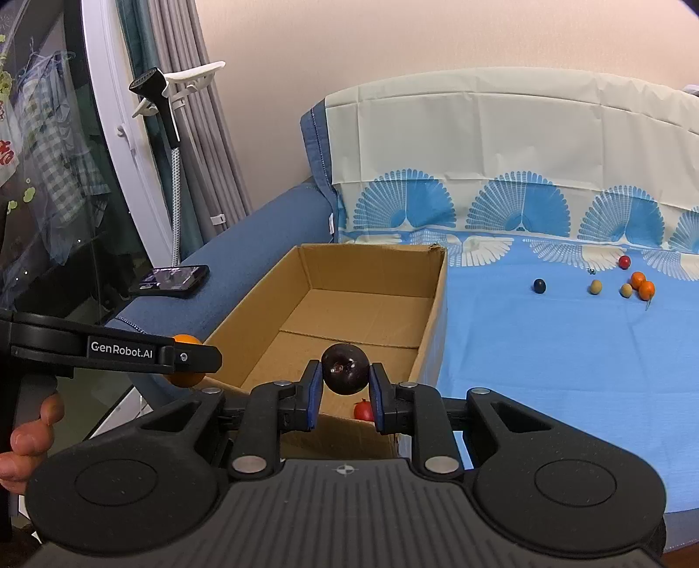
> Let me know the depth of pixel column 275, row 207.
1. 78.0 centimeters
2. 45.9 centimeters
1
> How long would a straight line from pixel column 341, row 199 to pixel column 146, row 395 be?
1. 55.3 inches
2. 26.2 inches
2
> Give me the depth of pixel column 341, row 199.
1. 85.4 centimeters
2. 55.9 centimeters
1
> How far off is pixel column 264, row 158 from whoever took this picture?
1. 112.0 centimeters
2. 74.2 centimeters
1
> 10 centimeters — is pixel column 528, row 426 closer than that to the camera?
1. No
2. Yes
2
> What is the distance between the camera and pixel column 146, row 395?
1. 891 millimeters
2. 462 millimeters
2
